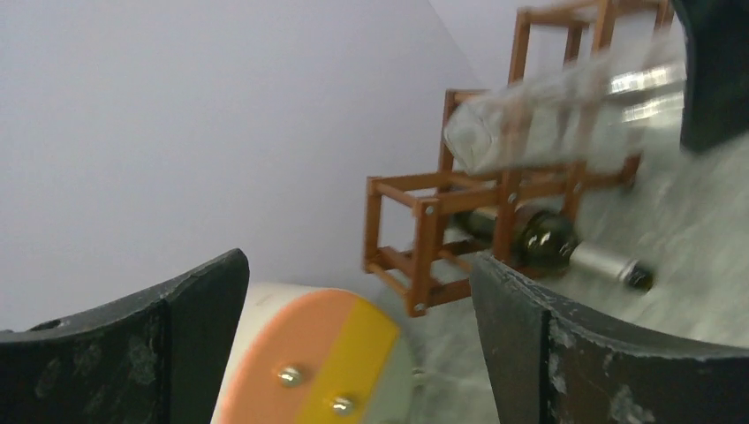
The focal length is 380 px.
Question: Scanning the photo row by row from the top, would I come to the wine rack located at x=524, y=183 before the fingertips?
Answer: Yes.

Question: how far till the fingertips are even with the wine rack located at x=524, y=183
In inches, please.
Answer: About 9 in along the axis.

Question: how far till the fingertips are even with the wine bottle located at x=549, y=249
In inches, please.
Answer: About 6 in along the axis.

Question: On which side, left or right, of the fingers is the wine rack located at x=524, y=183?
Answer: My answer: right.

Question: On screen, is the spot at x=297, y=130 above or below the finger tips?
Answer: The spot at x=297, y=130 appears above the finger tips in the photo.

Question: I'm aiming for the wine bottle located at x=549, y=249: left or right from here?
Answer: Right, judging by the image.

